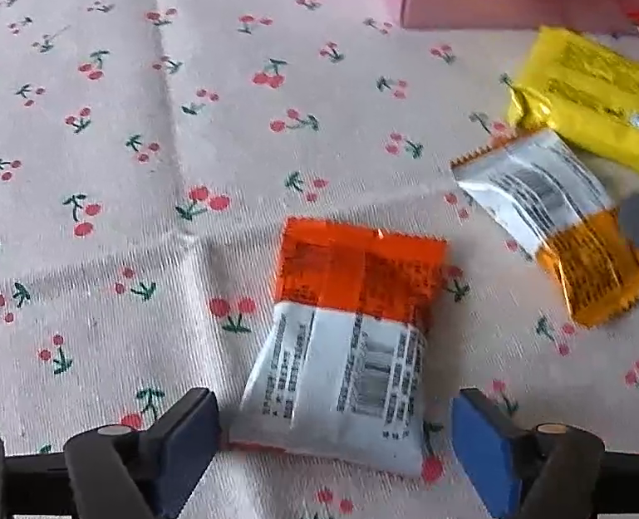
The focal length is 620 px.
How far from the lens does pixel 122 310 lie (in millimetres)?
177

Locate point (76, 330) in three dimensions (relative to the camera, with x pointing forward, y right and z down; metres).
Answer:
(0.173, -0.072, 0.021)

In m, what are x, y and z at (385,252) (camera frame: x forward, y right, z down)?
(0.178, 0.019, -0.002)

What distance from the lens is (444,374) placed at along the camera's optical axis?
0.560 feet

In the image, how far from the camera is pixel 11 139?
21.3cm

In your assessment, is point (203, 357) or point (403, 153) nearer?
point (203, 357)

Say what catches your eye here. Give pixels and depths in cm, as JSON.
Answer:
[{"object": "orange-and-white snack packet", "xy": [342, 350], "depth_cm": 16.0}]

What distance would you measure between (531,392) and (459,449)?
4.7cm

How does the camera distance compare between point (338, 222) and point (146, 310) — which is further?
point (338, 222)

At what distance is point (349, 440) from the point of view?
14.8cm

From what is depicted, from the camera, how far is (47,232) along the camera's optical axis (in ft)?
0.627

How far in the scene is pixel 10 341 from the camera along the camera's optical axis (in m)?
0.169

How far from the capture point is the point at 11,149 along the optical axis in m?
0.211

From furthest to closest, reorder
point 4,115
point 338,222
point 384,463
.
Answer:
point 4,115
point 338,222
point 384,463

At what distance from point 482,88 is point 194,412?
0.177 metres

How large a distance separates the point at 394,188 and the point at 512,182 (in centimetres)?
4.0

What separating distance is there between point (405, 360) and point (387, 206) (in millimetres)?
62

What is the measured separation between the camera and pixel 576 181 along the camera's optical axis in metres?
0.196
